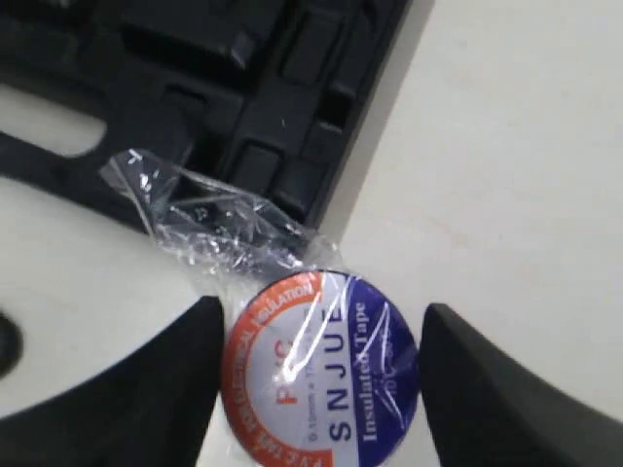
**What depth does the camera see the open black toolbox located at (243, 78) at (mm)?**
208 mm

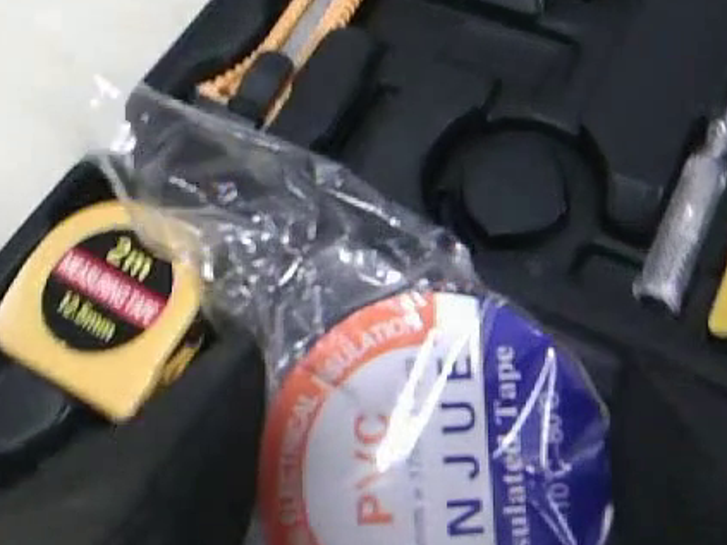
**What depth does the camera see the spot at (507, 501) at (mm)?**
78 mm

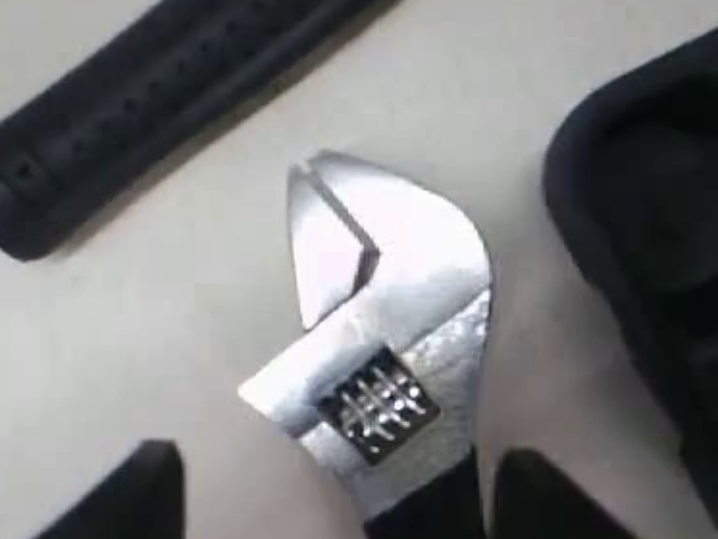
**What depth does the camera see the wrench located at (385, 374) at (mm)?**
169 mm

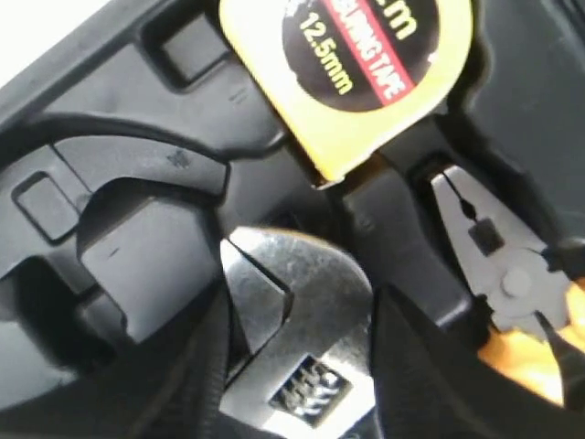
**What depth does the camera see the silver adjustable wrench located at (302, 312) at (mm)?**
100 mm

